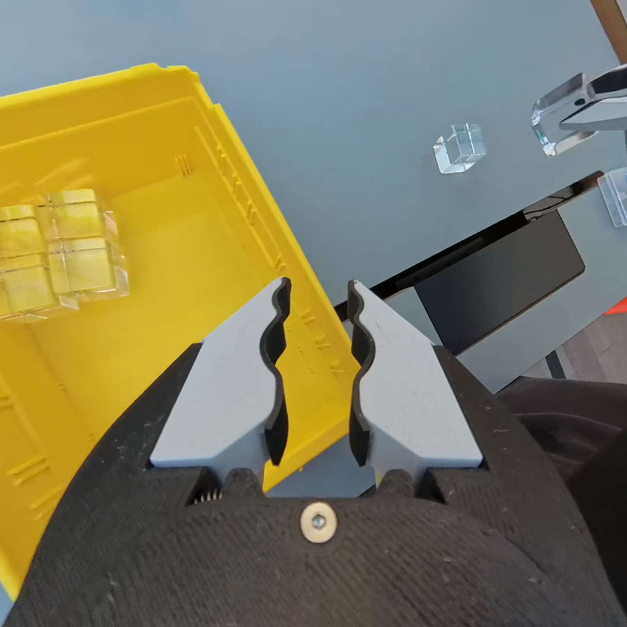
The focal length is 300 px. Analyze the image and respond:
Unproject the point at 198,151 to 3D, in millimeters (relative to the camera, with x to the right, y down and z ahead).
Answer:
(-101, -144, 275)

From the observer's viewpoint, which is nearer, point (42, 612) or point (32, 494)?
point (42, 612)

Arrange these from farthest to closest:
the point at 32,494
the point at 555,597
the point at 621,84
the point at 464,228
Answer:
the point at 464,228
the point at 621,84
the point at 32,494
the point at 555,597

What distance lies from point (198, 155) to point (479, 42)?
42.2cm

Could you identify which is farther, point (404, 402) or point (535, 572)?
point (404, 402)

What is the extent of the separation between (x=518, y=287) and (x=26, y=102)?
0.47m

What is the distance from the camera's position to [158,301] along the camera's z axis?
0.28m

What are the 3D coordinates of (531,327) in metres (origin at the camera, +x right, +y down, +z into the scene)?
(0.275, 0.018, 0.371)

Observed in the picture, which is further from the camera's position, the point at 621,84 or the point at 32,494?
the point at 621,84

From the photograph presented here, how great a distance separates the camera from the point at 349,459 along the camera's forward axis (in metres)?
0.30

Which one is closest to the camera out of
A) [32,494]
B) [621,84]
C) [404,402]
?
[404,402]

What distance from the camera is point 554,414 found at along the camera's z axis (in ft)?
1.01

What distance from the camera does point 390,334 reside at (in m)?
0.10

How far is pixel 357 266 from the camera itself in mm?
329

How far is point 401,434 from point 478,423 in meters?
0.02

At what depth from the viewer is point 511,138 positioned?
15.85 inches

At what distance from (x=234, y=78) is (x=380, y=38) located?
0.20 m

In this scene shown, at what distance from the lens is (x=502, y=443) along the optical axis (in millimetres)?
65

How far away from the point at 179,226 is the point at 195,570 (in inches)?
11.53

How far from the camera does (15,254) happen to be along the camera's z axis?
22.4 cm

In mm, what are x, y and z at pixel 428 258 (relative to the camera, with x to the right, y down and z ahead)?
(137, -64, 355)

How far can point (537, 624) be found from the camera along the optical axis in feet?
0.13

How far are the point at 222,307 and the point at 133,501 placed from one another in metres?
0.24
